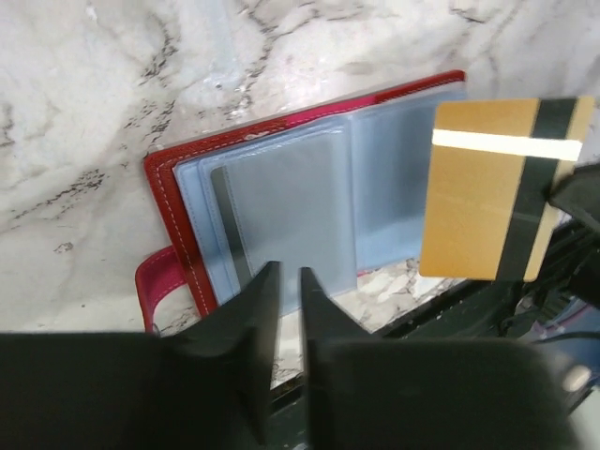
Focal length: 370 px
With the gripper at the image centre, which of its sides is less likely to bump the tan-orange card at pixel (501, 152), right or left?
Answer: Left
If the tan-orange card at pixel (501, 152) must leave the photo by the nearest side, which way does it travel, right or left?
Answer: Right
